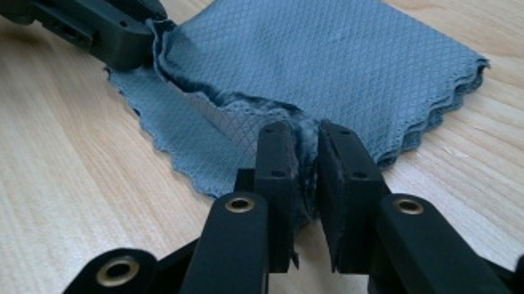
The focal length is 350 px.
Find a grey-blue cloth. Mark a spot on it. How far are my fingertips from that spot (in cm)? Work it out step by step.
Where the fingertips would meet: at (303, 160), depth ≈ 11.2 cm
Grey-blue cloth: at (297, 53), depth ≈ 15.0 cm
Forward = object depth − fingertip depth = 15.0 − 11.2 = 3.8 cm
Right of the fingertips ≈ 0.1 cm
Down from the fingertips ≈ -4.4 cm
Straight-line distance = √(forward² + right² + down²) = √(3.8² + 0.1² + (-4.4)²) = 5.8 cm
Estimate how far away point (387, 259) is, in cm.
6.8
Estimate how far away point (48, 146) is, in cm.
14.7
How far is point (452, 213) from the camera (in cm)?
11.3
